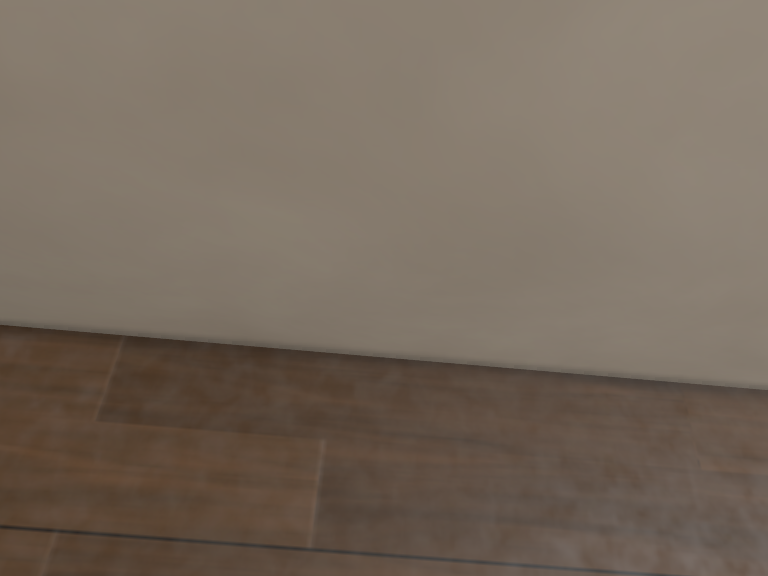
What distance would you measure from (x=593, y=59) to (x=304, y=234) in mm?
330

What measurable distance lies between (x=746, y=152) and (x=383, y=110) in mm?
301

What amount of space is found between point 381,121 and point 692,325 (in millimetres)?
553

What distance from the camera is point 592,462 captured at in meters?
0.81

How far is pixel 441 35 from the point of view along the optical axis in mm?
329

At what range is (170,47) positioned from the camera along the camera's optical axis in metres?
0.35

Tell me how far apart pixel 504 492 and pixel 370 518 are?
21.7 centimetres

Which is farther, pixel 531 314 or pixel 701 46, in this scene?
pixel 531 314

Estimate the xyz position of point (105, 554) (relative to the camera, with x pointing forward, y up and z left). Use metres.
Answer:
(0.704, -0.384, 0.401)

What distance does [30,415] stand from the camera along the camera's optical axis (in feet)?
2.58

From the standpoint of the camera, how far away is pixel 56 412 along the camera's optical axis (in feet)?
2.60

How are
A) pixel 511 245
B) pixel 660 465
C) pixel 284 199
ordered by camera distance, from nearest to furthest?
pixel 284 199 → pixel 511 245 → pixel 660 465

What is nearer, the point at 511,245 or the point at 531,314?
the point at 511,245

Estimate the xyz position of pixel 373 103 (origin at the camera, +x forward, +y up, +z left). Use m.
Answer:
(0.383, 0.145, 0.008)

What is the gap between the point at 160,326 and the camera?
0.81 metres

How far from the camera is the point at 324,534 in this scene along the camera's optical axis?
2.410 ft

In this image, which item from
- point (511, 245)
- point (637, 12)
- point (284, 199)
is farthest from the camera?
point (511, 245)

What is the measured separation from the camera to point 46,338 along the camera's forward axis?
0.85 metres

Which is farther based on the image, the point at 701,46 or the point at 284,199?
the point at 284,199

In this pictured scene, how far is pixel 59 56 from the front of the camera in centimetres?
36.4

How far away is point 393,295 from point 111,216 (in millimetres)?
350

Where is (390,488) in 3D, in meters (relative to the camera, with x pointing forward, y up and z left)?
(0.771, -0.317, -0.010)

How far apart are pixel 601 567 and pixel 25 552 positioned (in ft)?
2.77
